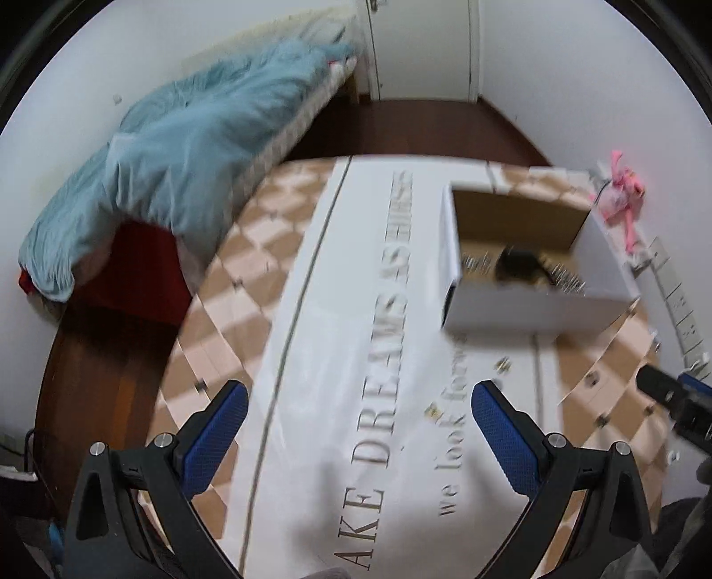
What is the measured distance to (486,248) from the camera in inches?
10.79

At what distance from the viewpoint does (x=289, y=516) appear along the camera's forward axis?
15.9 centimetres

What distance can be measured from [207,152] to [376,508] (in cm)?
48.1

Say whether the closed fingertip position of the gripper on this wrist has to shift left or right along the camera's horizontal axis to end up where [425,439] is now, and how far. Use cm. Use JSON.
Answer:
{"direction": "right", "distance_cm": 5.1}

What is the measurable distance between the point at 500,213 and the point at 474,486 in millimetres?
253

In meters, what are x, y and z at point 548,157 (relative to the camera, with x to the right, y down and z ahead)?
(0.983, -0.753, 1.010)

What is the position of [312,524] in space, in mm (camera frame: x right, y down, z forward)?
(-35, 168, 154)

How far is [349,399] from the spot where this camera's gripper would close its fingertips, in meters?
0.089

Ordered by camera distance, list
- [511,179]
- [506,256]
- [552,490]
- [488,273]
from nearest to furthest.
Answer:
[552,490] → [506,256] → [488,273] → [511,179]

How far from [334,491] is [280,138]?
2.227 ft

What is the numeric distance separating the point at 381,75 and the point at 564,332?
7.884 ft

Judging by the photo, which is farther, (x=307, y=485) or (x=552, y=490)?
(x=307, y=485)

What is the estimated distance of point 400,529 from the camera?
14.7 cm

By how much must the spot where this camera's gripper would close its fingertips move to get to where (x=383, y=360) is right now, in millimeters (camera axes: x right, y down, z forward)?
(21, 13, 93)

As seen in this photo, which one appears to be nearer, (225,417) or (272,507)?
(225,417)

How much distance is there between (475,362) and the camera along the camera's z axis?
21.2cm

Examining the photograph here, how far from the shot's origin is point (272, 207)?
0.363m

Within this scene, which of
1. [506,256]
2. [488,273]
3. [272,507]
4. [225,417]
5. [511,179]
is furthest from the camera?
[511,179]

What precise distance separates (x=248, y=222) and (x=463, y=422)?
0.354m

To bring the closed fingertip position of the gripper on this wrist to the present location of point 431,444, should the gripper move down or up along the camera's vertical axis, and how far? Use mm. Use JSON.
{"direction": "down", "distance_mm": 72}

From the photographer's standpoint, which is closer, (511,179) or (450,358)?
(450,358)

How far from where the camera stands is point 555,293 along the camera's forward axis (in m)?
0.159

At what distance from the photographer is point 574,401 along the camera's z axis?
0.174 meters

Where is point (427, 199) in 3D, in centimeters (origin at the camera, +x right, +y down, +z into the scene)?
(9.1, -13.5, 33.2)

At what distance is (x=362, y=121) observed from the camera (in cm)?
157.9

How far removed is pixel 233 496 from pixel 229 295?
0.208 metres

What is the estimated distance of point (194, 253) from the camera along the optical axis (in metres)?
0.363
